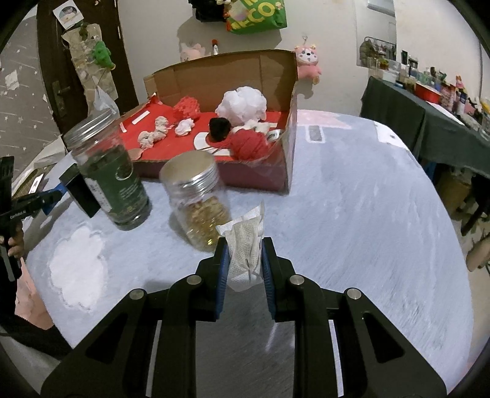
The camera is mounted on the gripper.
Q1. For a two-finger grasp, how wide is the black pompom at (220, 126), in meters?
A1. Width-wise, the black pompom at (220, 126) comes in at 0.034 meters.

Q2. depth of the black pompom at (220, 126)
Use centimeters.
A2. The black pompom at (220, 126) appears at a camera distance of 28.7 centimeters.

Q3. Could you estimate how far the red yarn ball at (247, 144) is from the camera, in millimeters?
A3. Looking through the camera, the red yarn ball at (247, 144) is about 223 millimeters away.

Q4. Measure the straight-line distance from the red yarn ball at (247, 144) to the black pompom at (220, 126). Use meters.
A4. The 3D distance between the red yarn ball at (247, 144) and the black pompom at (220, 126) comes to 0.090 meters.

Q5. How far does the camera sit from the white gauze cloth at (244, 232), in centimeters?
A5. The camera sees the white gauze cloth at (244, 232) at a depth of 12.0 centimeters.

